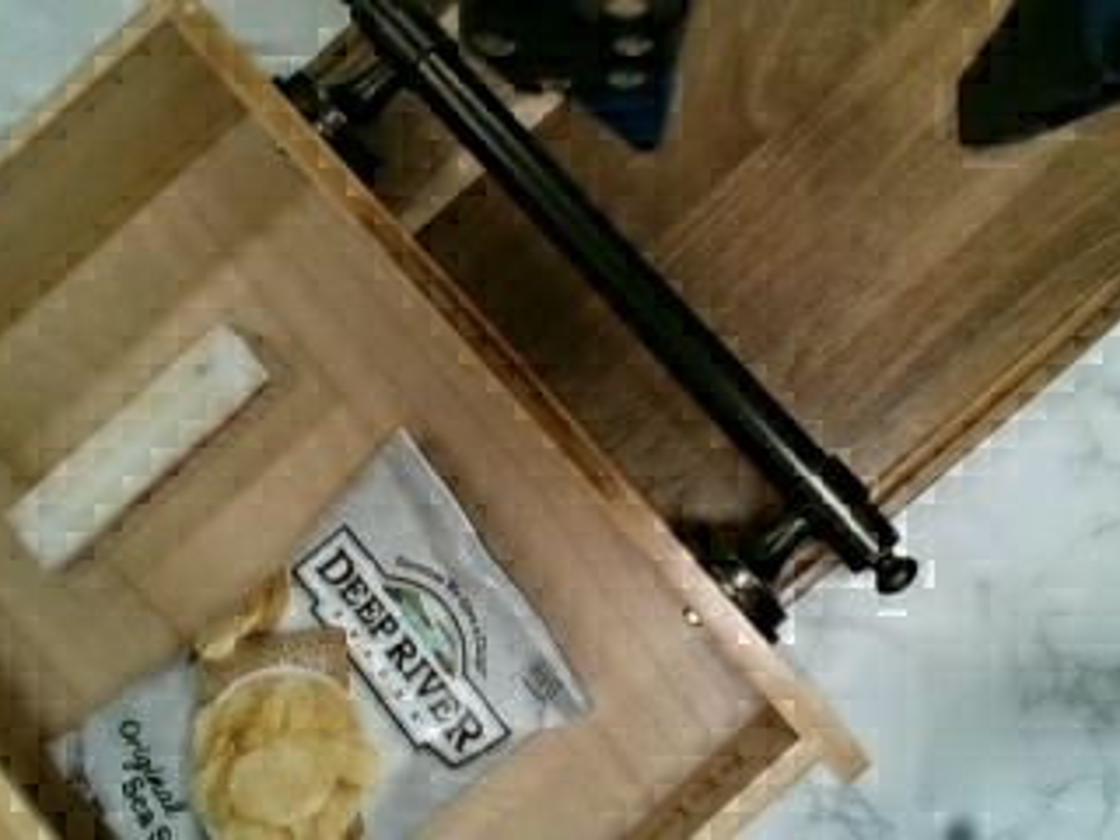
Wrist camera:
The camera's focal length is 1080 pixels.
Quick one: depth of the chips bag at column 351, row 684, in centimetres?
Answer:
roughly 39.8 cm
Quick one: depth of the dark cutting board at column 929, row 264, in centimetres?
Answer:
roughly 43.9 cm
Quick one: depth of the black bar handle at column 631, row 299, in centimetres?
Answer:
roughly 38.0 cm
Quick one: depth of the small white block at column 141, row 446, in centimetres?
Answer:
roughly 41.8 cm
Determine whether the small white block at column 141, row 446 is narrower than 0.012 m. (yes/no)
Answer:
no
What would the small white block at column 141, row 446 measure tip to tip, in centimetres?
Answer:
roughly 11.3 cm
